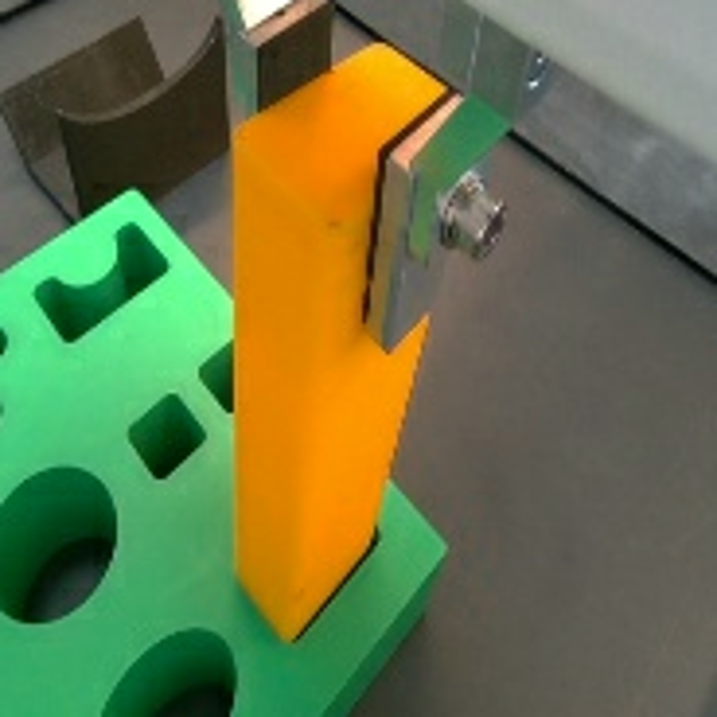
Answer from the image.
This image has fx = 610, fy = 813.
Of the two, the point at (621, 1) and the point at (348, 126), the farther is the point at (348, 126).
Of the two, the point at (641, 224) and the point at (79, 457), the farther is the point at (641, 224).
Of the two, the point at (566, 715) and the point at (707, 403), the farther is the point at (707, 403).
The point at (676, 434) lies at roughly thirty-six centimetres from the camera.
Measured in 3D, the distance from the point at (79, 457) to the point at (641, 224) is thirty-eight centimetres.
